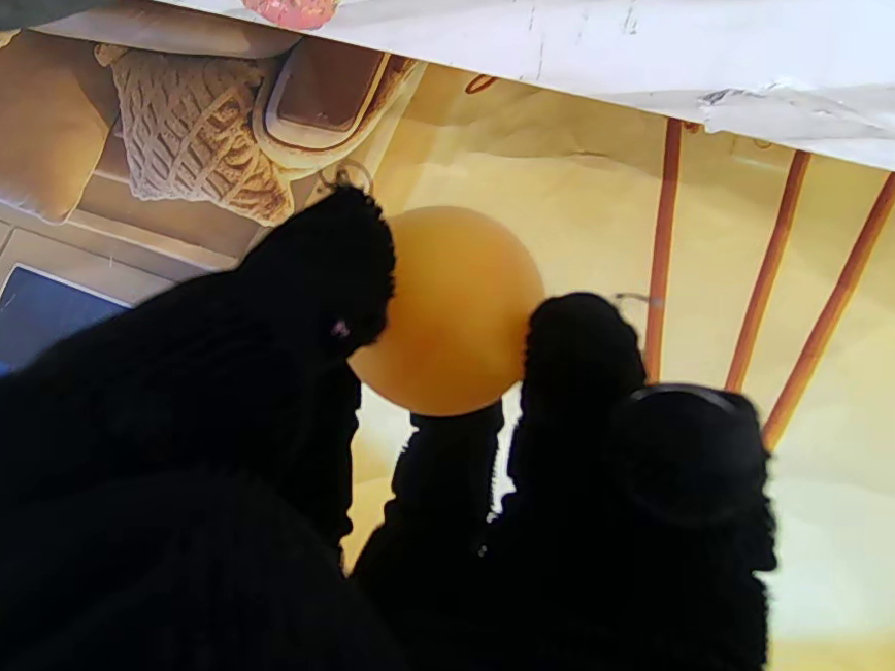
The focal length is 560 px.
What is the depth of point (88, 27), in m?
0.613
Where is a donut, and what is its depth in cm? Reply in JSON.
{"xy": [303, 3], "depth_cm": 34.8}
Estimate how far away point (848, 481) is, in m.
0.385
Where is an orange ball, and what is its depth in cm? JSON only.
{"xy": [440, 366], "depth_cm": 11.6}
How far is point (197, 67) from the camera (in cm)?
58.7
